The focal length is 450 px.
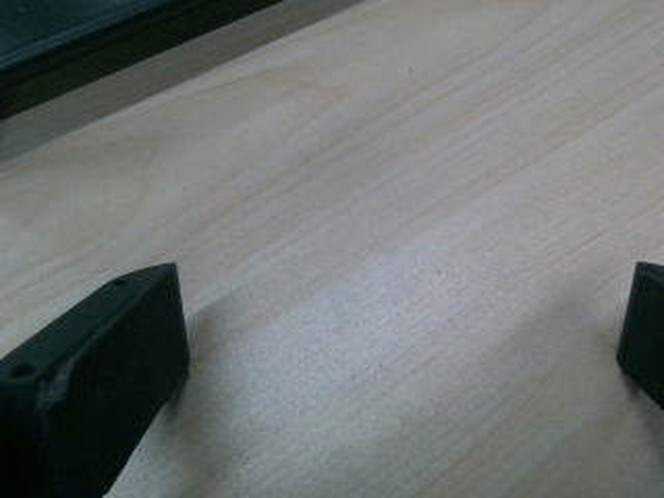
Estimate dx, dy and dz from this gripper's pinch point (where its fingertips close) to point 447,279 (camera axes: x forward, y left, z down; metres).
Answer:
(0.007, -0.014, 0.002)

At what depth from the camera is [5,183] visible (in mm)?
141

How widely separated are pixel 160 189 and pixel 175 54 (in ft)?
0.20

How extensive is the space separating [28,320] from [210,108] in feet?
0.27

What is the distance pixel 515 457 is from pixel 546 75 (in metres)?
0.12

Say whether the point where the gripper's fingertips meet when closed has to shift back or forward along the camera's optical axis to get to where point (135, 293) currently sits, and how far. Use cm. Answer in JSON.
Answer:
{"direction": "back", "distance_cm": 3.6}

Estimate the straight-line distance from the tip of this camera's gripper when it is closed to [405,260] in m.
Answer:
0.01

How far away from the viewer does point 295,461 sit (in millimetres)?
100

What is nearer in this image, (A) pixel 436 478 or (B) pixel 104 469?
(B) pixel 104 469

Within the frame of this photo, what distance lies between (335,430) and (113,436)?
0.164 feet

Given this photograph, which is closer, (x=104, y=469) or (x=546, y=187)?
(x=104, y=469)

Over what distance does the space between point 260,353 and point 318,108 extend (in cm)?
8.2

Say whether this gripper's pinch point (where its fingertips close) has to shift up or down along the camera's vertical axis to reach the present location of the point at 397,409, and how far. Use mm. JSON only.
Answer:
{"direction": "down", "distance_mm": 31}

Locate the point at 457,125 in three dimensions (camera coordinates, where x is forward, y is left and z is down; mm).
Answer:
(143, -41, -40)

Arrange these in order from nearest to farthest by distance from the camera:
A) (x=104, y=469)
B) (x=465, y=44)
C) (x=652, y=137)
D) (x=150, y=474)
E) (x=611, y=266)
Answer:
1. (x=104, y=469)
2. (x=150, y=474)
3. (x=611, y=266)
4. (x=652, y=137)
5. (x=465, y=44)

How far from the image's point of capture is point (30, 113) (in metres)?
0.15

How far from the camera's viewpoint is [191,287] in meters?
0.12

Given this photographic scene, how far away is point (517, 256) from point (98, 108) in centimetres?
14.2

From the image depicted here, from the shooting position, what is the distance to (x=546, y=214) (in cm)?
12.6

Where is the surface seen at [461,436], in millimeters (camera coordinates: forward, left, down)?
(101, -30, 43)

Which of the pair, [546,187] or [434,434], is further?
[546,187]

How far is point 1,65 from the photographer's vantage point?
14.1 cm

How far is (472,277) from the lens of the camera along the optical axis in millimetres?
118

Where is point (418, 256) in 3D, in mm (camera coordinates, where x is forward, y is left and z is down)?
(122, -24, 2)

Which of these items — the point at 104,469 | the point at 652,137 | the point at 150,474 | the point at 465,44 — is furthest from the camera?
the point at 465,44

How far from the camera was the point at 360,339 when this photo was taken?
0.11m

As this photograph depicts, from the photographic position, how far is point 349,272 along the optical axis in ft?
0.40
